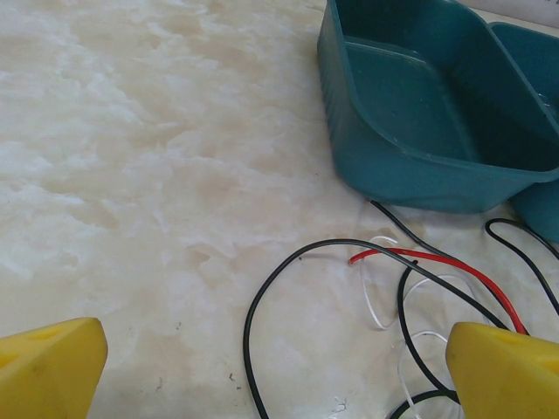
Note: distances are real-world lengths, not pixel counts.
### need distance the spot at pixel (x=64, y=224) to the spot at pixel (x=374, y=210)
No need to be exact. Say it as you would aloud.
Two hundred one millimetres

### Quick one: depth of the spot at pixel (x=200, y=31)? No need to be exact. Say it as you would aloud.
Three hundred twenty-four millimetres

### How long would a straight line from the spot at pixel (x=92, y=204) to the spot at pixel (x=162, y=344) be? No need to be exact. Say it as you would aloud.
Ninety-two millimetres

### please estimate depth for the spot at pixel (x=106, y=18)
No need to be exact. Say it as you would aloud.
Three hundred millimetres

